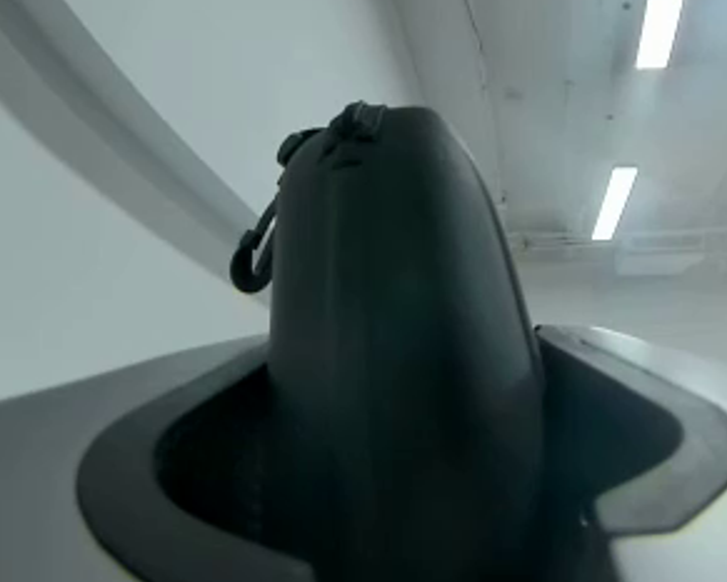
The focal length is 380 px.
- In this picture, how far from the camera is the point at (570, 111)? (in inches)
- The camera is 100.8 inches from the point at (570, 111).
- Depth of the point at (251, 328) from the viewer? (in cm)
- The camera is 129.4 centimeters from the point at (251, 328).
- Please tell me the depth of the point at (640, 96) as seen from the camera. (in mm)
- Its depth is about 2230 millimeters.
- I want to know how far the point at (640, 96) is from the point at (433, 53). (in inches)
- roughly 70.6 inches
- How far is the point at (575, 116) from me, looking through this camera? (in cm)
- 260.8 centimeters from the camera.
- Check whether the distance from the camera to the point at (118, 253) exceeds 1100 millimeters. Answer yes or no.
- no
